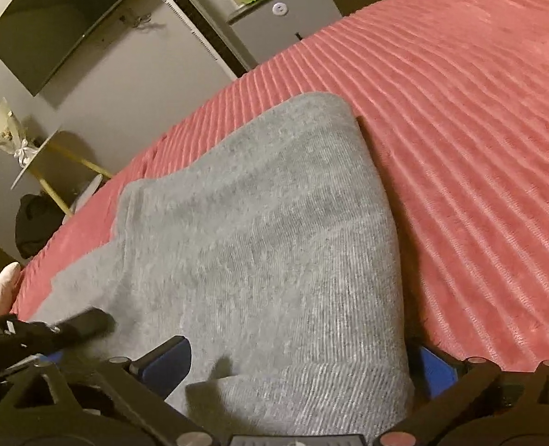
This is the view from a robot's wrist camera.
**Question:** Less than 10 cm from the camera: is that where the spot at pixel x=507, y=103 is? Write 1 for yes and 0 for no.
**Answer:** 0

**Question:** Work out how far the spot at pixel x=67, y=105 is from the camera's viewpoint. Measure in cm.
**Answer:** about 176.7 cm

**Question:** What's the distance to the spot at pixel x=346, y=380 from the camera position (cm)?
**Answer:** about 10.5 cm

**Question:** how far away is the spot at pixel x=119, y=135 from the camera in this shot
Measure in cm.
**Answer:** about 193.8 cm

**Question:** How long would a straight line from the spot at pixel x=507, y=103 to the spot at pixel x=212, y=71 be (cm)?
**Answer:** about 181.9 cm

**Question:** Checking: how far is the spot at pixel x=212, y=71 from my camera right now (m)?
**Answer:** about 1.766 m

